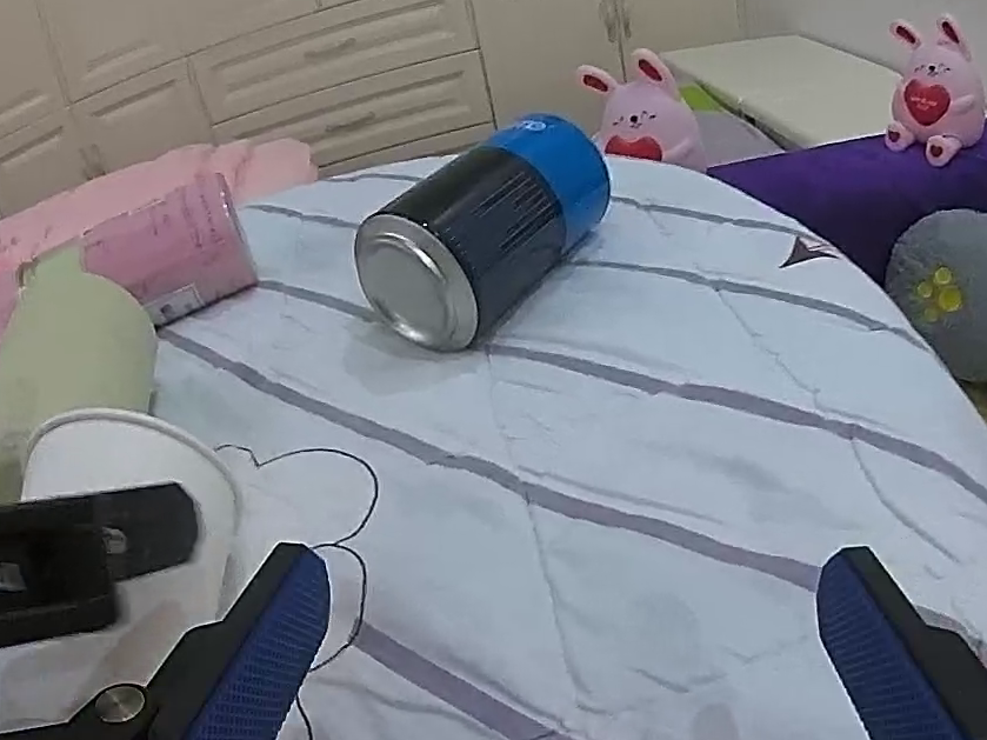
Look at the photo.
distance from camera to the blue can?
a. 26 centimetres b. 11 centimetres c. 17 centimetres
a
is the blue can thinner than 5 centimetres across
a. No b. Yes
a
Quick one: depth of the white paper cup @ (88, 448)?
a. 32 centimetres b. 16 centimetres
b
